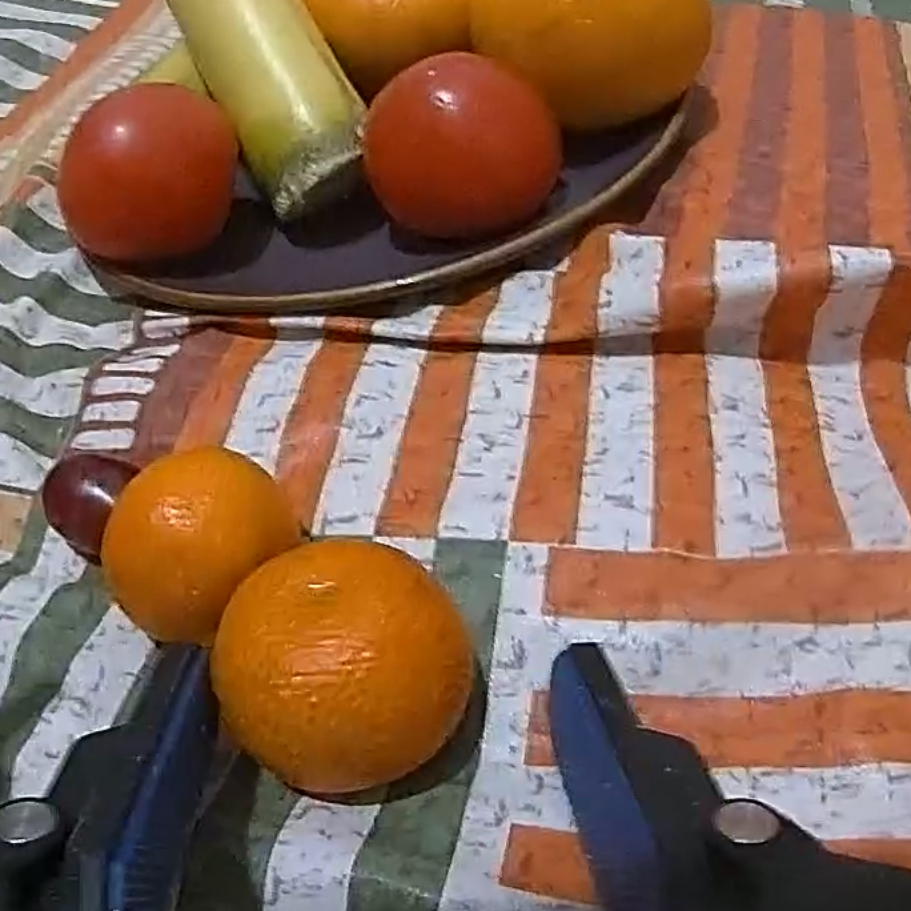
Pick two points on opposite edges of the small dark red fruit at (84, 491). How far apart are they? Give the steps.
True size: about 1.9 cm
Edge pixels: (64, 539), (101, 453)
Size in the image = sqrt((101 - 64)^2 + (539 - 453)^2) = 94 px
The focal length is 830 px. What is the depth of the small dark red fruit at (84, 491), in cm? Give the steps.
Depth = focal length * true size / size in the image = 830 * 1.9 / 94 = 16.8 cm
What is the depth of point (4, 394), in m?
0.188
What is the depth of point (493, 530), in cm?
13.9
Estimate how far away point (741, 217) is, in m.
0.178
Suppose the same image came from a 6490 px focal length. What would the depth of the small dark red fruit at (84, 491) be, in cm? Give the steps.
Depth = focal length * true size / size in the image = 6490 * 1.9 / 94 = 131.2 cm
